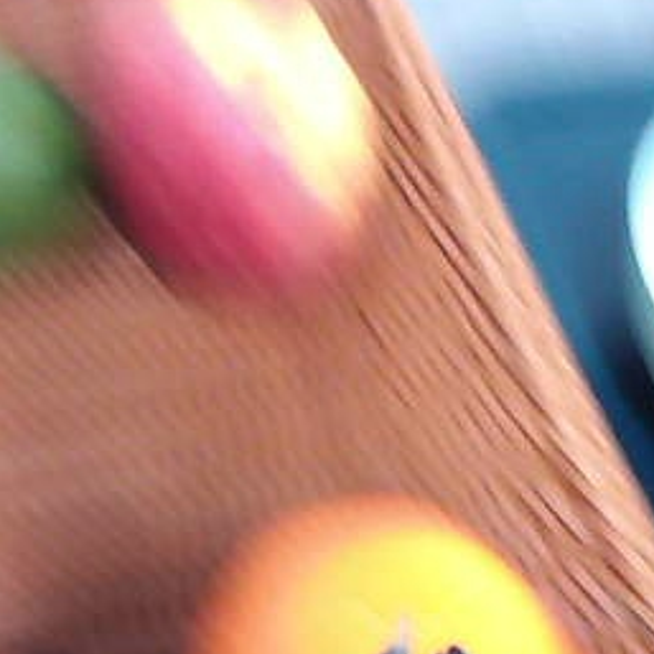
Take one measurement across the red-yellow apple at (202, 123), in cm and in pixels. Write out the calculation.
Real size ≈ 7.6 cm
Endpoints: (92, 123), (375, 123)
Apparent size = 375 − 92 = 283 px
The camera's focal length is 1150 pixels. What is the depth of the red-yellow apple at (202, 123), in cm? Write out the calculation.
Distance from the camera = focal length × real size ÷ apparent size = 1150 × 7.6 ÷ 283 = 30.9 cm
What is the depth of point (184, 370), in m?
0.33
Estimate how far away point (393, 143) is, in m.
0.33
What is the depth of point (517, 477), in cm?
28.6
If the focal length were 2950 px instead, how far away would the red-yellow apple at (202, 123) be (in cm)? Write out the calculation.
Distance from the camera = focal length × real size ÷ apparent size = 2950 × 7.6 ÷ 283 = 79.2 cm
